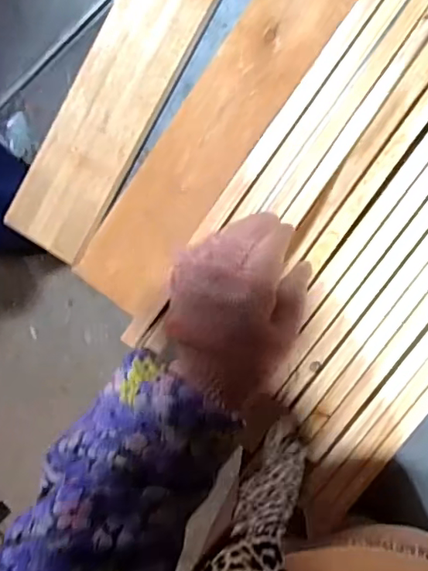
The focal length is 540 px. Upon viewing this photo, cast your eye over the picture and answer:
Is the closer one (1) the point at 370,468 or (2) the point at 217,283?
(2) the point at 217,283

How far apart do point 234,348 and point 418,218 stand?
189 millimetres

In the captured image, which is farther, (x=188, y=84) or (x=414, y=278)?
(x=188, y=84)

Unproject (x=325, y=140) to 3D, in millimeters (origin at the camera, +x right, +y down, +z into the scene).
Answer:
(90, -116, 428)

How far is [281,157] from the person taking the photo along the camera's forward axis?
43.7cm

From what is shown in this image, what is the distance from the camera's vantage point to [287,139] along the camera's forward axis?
1.423ft

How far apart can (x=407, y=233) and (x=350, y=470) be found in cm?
20.5

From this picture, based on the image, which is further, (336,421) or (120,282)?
(120,282)

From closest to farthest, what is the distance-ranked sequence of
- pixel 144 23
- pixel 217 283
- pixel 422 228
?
pixel 217 283 < pixel 422 228 < pixel 144 23

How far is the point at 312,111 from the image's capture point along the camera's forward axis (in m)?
0.427

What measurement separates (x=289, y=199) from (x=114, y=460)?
0.762 feet

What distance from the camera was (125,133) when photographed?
50.4 centimetres

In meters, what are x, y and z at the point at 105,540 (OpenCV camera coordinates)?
(-0.064, 0.155, 0.343)

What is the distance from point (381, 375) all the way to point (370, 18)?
286 mm

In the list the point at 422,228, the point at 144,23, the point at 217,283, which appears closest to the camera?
the point at 217,283

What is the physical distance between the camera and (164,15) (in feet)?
1.588

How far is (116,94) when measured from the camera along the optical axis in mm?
500

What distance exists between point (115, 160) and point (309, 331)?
23.3 centimetres

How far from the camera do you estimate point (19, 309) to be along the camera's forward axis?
4.304 feet

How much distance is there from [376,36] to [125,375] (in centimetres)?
31.8

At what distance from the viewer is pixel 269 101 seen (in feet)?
1.597

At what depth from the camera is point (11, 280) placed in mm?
1264

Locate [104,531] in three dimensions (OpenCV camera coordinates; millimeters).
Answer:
(-66, 152, 349)
